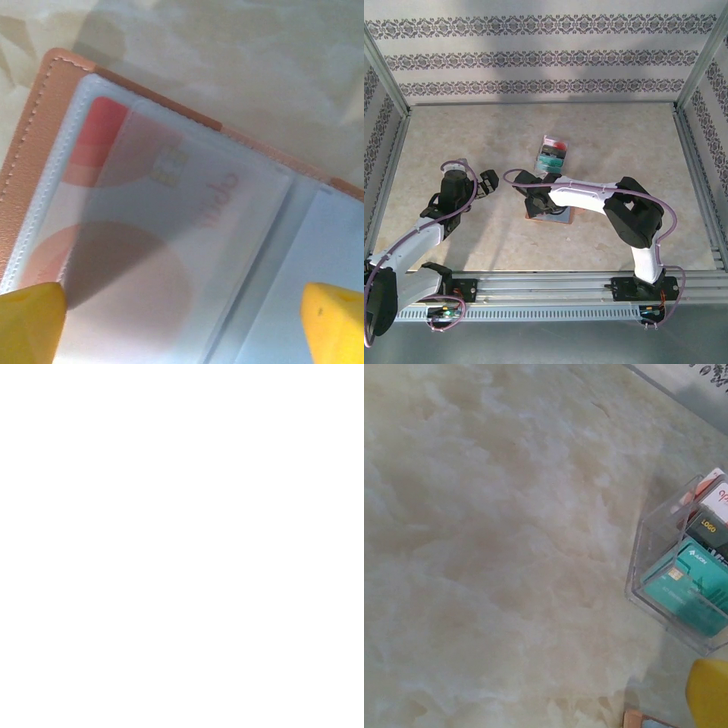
The lateral offset of the teal card at (703, 590) from the gripper fingertips is 162mm right.
The teal card at (703, 590) has a depth from the camera of 295mm.
